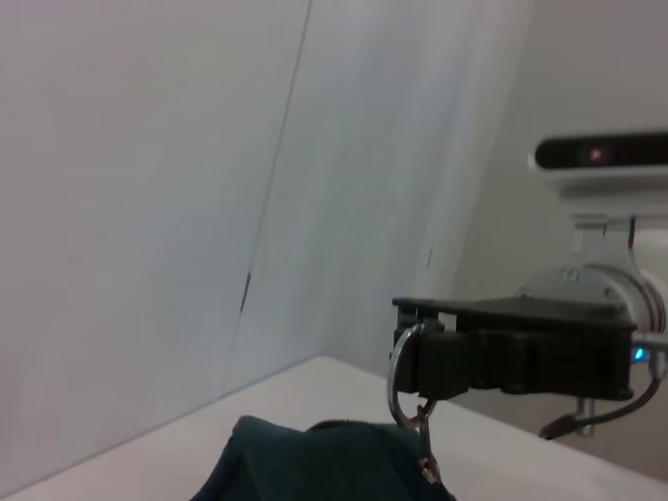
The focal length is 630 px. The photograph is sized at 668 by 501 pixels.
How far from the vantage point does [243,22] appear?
1.723 ft

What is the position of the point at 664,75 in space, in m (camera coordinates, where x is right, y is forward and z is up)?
(0.770, 1.466, 0.407)

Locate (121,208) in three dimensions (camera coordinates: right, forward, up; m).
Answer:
(-0.148, 0.460, 0.033)

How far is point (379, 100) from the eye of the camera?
2.736 feet

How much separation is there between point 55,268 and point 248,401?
0.346 metres

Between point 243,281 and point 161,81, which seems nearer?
point 161,81

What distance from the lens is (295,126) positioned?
65.4cm

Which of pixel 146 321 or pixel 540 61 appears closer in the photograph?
pixel 146 321

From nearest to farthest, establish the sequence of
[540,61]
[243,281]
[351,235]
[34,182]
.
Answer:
[34,182] → [243,281] → [351,235] → [540,61]

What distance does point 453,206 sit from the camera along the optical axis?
54.29 inches

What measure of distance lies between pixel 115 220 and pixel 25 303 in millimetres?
84

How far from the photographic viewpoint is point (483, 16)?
1158mm

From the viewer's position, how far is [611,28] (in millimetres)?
1496

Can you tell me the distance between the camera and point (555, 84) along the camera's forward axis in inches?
60.76

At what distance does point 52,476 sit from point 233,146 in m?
0.302

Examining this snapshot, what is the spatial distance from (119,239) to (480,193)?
1.273 metres

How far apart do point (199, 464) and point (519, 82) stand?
131.3 cm

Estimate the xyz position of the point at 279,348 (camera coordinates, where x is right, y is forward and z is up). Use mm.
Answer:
(-59, 782, -117)

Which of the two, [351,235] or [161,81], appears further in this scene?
[351,235]

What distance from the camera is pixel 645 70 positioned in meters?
1.478

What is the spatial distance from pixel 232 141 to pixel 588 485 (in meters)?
0.552

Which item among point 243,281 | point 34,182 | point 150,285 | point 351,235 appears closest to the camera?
point 34,182

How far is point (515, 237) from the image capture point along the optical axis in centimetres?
159.2
